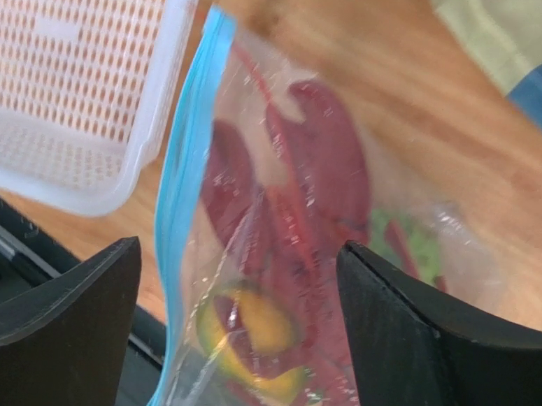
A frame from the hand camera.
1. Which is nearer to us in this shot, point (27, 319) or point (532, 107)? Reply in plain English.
Closer: point (27, 319)
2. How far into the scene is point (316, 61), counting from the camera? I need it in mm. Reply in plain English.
Roughly 365 mm from the viewpoint.
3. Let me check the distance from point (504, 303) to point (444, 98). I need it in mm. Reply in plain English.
roughly 159 mm
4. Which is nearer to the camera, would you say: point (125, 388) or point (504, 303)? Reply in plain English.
Point (504, 303) is closer to the camera.
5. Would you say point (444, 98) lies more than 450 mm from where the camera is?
no
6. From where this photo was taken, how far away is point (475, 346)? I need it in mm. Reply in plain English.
I'd say 64 mm.
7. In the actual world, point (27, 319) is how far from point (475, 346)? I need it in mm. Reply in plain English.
roughly 75 mm
